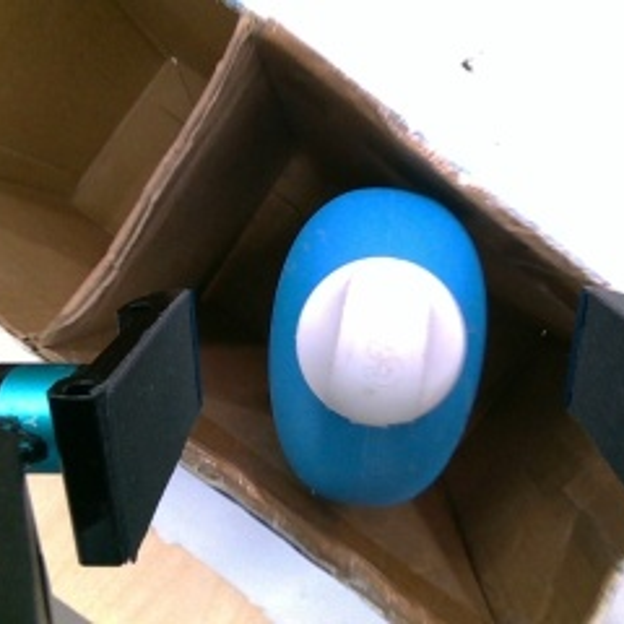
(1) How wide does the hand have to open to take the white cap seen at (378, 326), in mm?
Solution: Approx. 32 mm
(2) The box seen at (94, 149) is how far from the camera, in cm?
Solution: Approx. 29.4 cm
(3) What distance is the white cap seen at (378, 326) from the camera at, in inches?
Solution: Approx. 4.1 in
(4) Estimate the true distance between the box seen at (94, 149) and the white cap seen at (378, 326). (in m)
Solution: Approx. 0.249 m
